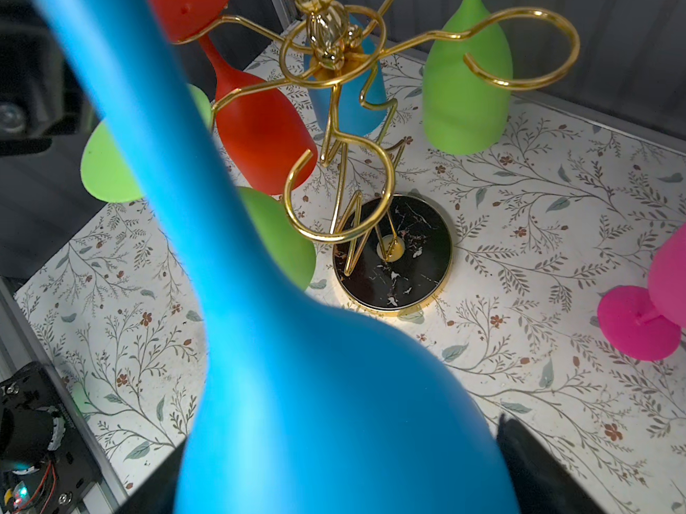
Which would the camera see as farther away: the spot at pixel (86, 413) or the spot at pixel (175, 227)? spot at pixel (86, 413)
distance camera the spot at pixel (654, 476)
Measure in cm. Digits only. 31.0
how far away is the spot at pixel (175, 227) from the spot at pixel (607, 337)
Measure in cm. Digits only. 44.3
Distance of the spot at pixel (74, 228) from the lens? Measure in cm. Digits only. 68.8
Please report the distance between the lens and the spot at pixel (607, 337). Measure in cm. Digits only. 35.9
